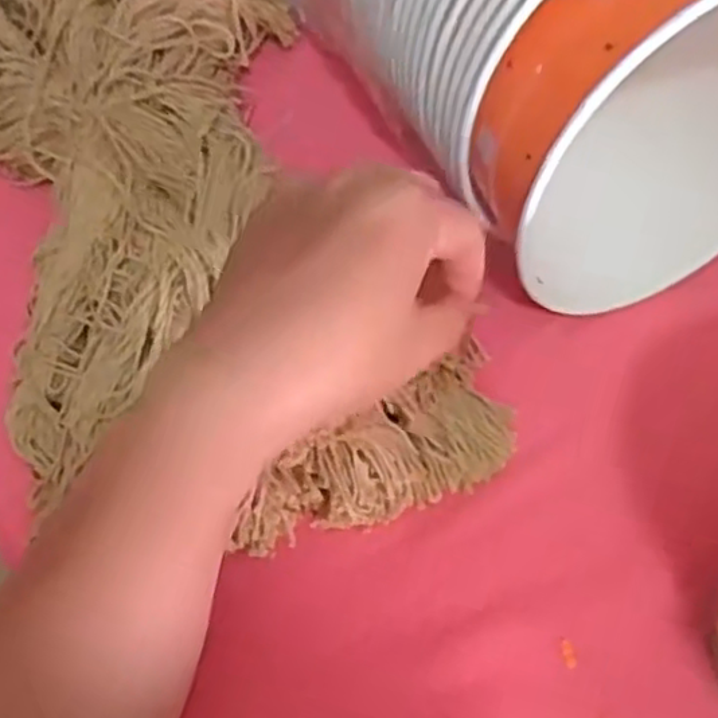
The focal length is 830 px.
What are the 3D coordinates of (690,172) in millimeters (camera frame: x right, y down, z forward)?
(158, -84, 403)

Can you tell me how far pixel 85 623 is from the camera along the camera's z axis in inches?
10.47

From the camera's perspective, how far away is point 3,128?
1.573 feet

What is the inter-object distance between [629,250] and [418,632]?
0.710 ft

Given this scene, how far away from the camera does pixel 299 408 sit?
0.269 m

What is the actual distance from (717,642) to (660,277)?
0.631ft

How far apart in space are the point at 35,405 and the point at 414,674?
21.8 cm

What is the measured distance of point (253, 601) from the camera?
35.3 cm

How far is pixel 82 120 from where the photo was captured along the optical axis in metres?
0.441

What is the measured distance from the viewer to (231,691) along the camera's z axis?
32.9 cm

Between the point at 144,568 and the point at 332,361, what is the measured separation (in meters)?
0.091

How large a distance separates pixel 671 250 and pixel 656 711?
0.751 ft

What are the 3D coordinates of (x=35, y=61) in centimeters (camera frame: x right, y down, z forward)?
(-17.5, -15.6, 49.3)

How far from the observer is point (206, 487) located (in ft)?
0.865

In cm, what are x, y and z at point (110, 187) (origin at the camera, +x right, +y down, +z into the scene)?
(-11.9, -7.8, 42.6)

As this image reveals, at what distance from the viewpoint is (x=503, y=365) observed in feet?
1.354

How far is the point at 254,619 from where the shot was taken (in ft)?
1.143
